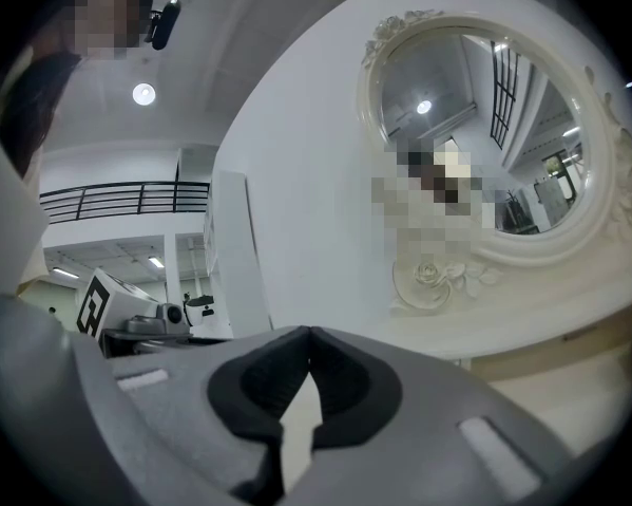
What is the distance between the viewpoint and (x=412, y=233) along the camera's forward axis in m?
0.298

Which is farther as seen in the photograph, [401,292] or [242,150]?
[242,150]

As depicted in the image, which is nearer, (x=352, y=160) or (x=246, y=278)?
(x=352, y=160)

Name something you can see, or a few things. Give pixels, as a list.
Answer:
- mirror (478, 136)

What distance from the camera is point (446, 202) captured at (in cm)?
24.1

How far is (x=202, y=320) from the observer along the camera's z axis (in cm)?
179.2

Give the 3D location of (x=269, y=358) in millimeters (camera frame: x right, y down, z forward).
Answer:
(-24, 54, 71)

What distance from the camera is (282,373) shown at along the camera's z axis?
0.080m

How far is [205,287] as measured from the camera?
3.799m

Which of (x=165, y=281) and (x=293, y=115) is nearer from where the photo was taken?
(x=293, y=115)

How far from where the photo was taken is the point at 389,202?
32.4cm

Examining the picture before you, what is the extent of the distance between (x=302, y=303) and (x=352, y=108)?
75.5cm

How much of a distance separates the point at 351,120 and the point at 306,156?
234 millimetres

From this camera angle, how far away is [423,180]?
0.883 ft

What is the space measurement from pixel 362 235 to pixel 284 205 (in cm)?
43.5

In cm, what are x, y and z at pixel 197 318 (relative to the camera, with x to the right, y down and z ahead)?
(-160.1, 90.3, 177.7)

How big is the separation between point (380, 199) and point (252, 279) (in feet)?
2.804

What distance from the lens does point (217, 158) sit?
87.98 inches
